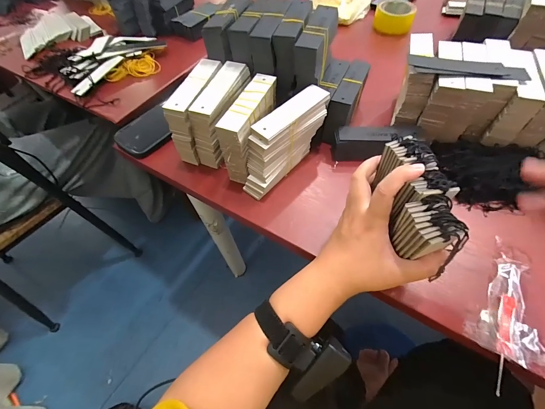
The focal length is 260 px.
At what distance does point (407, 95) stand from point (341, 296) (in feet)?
1.045

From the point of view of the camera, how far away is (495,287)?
1.015 feet

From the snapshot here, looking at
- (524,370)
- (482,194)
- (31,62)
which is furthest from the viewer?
(31,62)

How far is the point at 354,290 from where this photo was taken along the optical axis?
26.9 cm

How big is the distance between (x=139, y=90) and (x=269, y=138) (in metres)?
0.403

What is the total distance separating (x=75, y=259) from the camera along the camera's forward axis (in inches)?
51.08

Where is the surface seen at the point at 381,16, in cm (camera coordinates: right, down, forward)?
(28.6, -49.2, 69.5)

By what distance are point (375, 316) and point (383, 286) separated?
27.60 inches

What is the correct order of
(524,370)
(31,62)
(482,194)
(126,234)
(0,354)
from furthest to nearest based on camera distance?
(126,234) > (0,354) > (31,62) > (482,194) > (524,370)

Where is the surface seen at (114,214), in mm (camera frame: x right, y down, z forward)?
(-745, 48, 1246)

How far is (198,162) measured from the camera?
0.436 meters

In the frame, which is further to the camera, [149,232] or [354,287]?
[149,232]

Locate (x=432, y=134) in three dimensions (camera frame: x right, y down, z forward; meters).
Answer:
(0.252, -0.110, 0.418)

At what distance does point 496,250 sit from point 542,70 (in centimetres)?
27.2

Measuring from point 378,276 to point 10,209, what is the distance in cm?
95.4

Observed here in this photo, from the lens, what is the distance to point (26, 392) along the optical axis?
90.8 cm

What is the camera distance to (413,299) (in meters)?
0.310

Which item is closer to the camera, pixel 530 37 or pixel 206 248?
pixel 530 37

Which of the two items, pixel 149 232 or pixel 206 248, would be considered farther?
pixel 149 232

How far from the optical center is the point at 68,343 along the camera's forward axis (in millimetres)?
1025

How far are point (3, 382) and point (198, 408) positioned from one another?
1.073 m

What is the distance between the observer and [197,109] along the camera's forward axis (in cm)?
35.0

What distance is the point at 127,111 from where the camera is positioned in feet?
1.716
